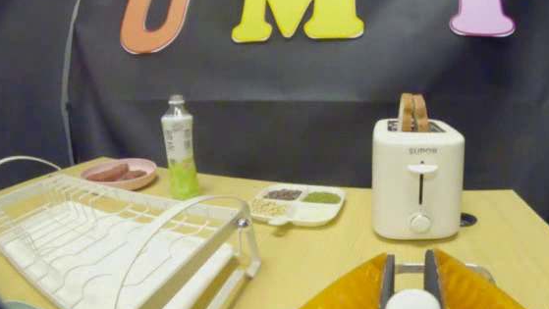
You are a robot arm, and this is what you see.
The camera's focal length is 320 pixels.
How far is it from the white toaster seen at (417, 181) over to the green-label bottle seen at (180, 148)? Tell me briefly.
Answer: Roughly 433mm in a straight line.
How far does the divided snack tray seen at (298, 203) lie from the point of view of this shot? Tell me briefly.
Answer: About 552mm.
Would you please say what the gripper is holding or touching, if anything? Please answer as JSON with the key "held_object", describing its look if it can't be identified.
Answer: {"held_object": "a rounded white object between the gripper's fingers, not clearly identifiable"}
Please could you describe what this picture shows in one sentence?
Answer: A gripper with orange sides is over a light wooden table holding a white wire rack, a bottle with green contents, a pink plate, a divided dish of small foods and a white toaster with bread in it, in front of a dark backdrop with colourful letters.
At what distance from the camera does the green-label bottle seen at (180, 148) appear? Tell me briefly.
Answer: The depth is 594mm.
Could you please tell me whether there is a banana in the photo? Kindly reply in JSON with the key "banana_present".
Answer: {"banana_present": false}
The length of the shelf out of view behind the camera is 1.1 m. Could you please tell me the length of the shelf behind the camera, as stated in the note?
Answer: It is 1.1 m.
